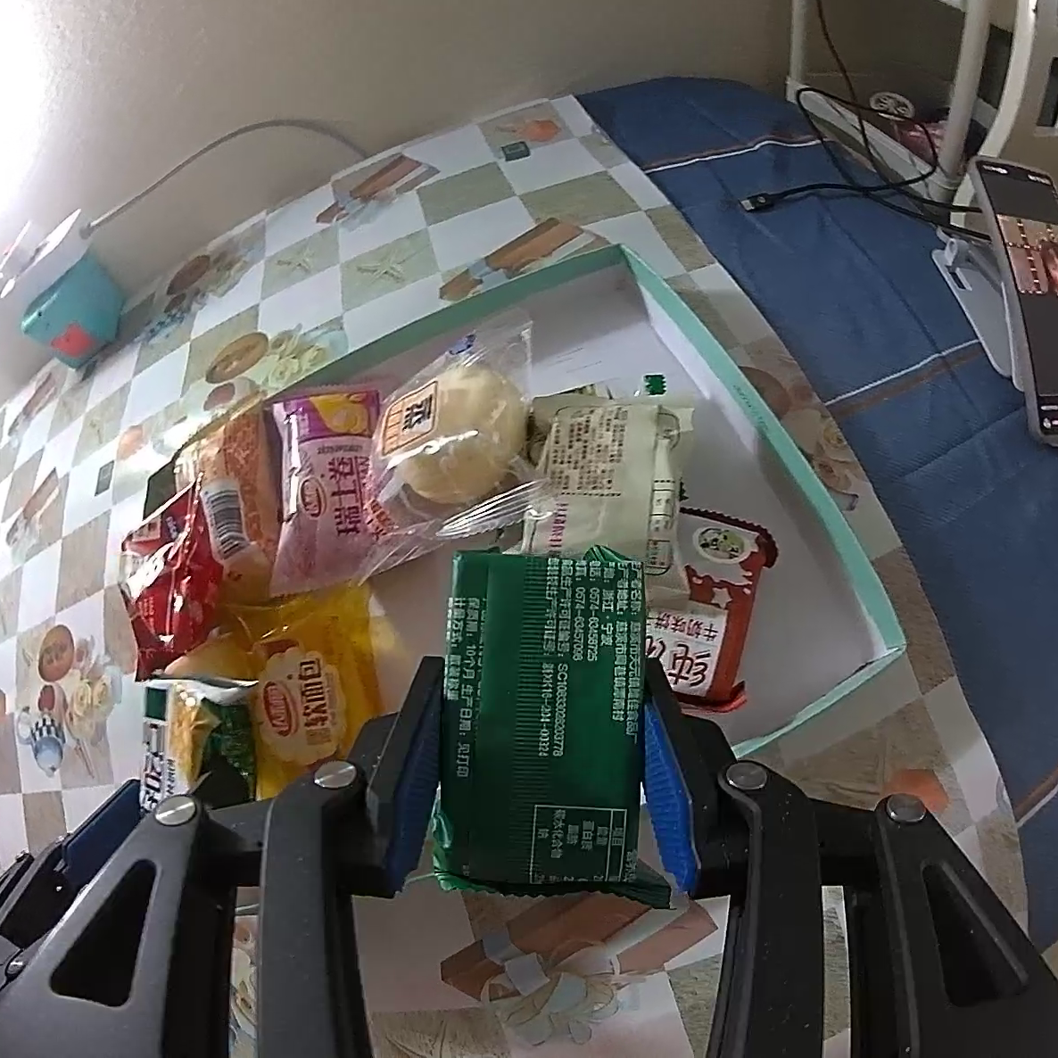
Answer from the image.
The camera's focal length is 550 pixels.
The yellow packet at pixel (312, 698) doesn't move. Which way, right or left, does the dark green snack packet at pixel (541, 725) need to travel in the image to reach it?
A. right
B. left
B. left
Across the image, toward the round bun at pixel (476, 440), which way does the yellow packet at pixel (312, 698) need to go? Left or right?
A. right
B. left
A. right
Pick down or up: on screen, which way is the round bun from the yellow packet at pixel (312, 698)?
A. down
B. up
B. up
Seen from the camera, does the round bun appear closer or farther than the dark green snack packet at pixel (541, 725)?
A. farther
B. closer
A. farther
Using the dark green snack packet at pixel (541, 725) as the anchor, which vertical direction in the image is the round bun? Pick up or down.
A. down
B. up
B. up
